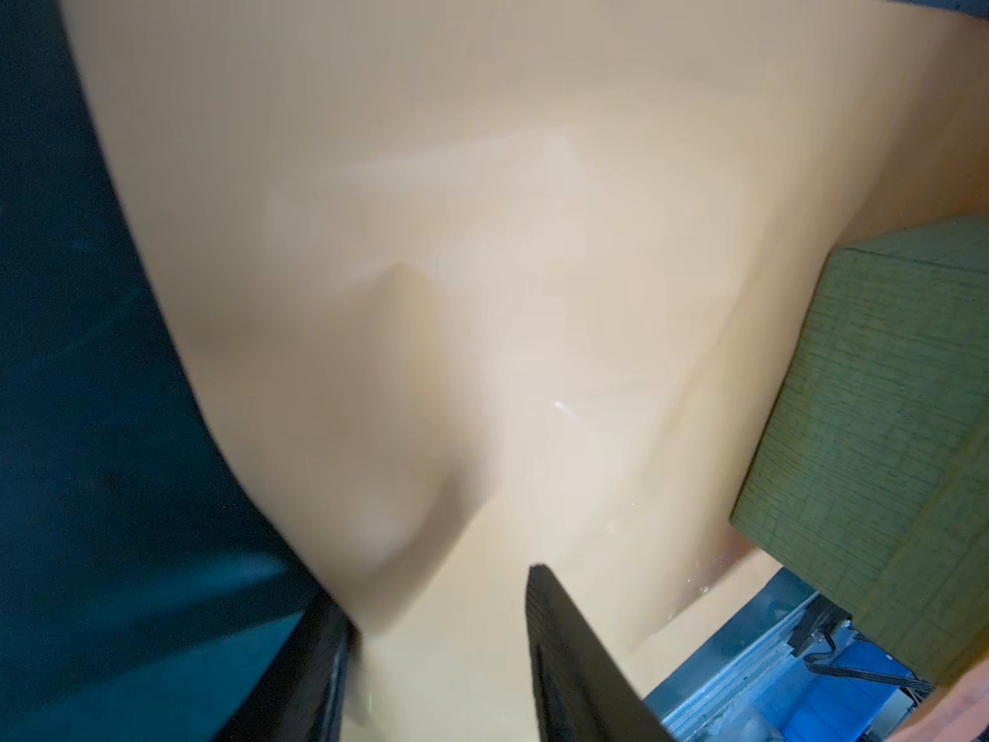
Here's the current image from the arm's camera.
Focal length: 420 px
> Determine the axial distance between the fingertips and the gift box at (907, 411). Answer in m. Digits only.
0.047
